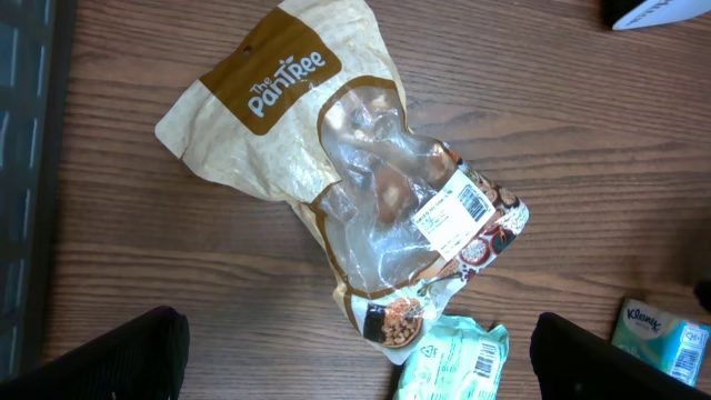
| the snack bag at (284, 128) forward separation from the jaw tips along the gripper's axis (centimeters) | 12.5 |
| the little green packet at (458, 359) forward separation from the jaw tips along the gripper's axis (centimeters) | 11.1 |
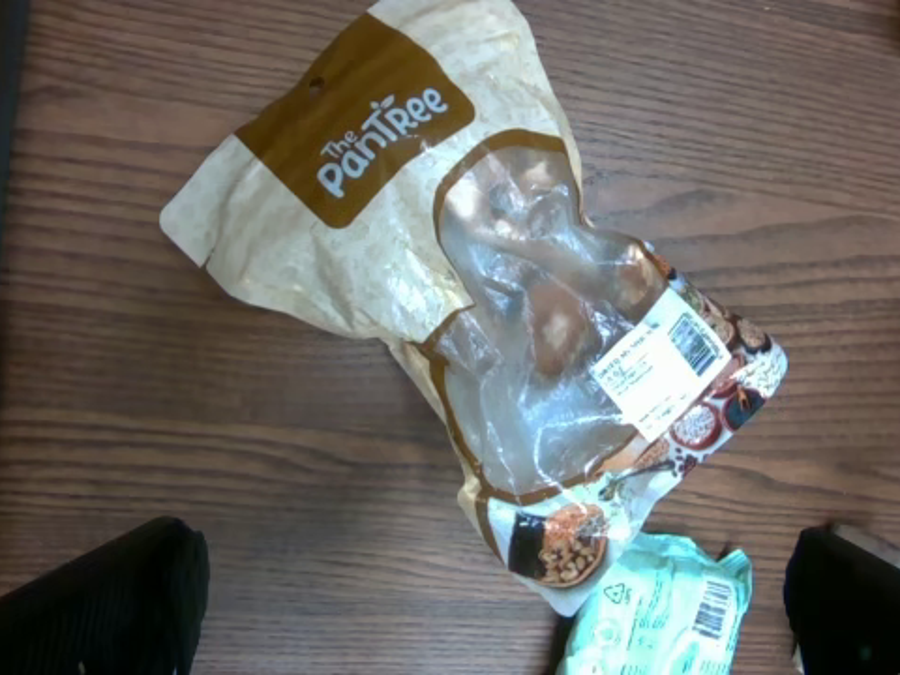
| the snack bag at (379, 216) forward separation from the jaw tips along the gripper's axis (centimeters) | 12.6 |
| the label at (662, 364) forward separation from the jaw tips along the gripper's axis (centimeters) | 13.4 |
